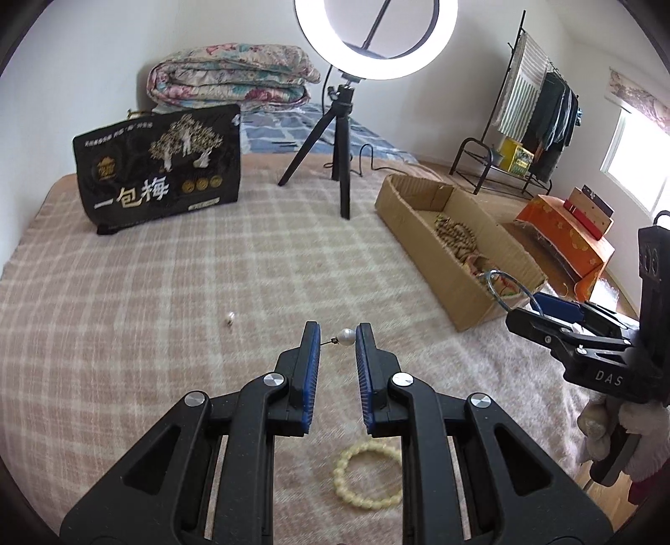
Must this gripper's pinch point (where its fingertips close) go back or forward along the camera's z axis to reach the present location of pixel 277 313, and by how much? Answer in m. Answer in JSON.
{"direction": "forward", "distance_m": 0.106}

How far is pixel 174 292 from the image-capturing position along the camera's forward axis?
221 mm

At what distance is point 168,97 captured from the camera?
0.698 meters

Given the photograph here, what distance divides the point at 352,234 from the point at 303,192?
0.127 m

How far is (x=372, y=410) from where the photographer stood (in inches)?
2.61

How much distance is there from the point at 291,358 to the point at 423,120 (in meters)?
2.145

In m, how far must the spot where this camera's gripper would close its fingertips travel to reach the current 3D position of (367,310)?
0.136

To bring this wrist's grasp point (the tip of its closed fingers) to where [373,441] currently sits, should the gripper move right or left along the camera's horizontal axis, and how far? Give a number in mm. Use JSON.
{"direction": "right", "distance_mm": 29}

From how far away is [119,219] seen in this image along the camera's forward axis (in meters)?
0.252

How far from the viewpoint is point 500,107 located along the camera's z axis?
1.381 meters

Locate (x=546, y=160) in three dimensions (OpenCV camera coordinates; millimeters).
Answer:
(2032, -1006, 1722)

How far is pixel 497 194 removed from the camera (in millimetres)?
1919

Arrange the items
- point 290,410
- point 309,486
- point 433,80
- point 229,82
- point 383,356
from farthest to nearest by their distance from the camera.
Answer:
point 433,80 > point 229,82 > point 309,486 > point 383,356 > point 290,410

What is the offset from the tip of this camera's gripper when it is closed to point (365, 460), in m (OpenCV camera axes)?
(0.022, 0.112, 0.023)

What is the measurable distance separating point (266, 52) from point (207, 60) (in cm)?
23.9

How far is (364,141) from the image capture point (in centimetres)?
83.6

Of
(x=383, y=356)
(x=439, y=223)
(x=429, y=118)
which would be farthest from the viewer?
(x=429, y=118)

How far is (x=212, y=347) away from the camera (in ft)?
0.636

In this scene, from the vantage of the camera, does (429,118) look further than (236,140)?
Yes

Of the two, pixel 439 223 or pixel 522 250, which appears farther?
pixel 439 223

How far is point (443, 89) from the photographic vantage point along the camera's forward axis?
1558mm

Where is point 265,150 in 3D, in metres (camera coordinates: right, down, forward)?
(-0.175, -0.283, 0.580)

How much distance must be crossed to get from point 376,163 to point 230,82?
0.748 m

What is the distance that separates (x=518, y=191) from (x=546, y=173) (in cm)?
55.6

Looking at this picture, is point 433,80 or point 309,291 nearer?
point 309,291

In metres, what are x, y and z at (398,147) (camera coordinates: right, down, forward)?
(0.495, -0.930, 1.866)

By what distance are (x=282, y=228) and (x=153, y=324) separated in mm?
200
